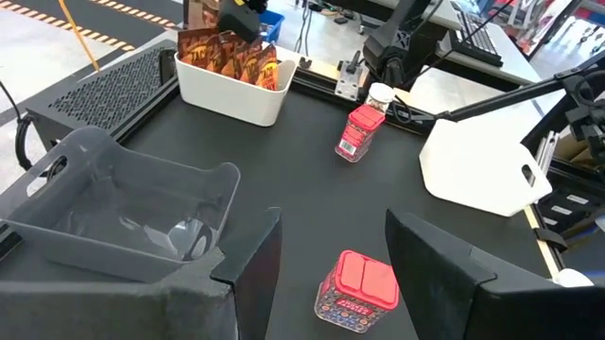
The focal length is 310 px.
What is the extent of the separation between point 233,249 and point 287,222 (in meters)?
0.361

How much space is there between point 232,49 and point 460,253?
1.718ft

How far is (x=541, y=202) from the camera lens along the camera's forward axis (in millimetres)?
732

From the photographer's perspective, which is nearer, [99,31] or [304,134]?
[304,134]

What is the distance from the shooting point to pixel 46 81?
173.3cm

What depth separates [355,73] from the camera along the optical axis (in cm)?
75.6

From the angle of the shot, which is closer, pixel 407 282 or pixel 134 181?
pixel 407 282

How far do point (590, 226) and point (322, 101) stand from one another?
0.707 meters

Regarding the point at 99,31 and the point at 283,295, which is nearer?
the point at 283,295

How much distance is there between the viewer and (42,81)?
172.4 cm

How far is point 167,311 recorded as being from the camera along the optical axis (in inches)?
1.51

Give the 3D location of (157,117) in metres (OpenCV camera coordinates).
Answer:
(-0.247, -0.093, 0.510)

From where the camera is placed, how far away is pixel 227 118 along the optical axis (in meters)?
0.554

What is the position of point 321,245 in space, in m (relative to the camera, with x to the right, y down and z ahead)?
(0.023, 0.099, 0.420)

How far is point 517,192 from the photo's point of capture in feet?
1.754

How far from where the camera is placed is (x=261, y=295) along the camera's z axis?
0.263ft

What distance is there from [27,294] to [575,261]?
3.416 ft

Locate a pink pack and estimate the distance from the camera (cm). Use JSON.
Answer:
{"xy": [359, 290], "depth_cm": 29.8}
